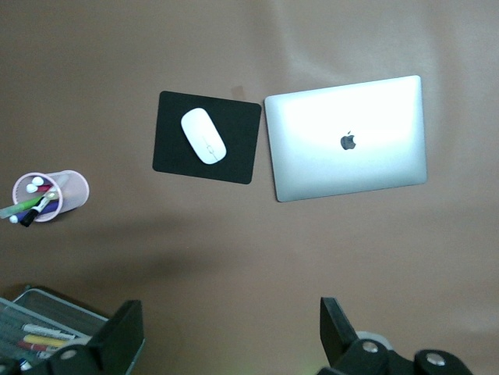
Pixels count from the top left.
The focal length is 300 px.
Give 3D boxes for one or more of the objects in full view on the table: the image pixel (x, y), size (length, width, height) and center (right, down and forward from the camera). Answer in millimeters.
1. pink pen holder: [72, 190], [89, 87, 95], [-379, 10, 592] mm

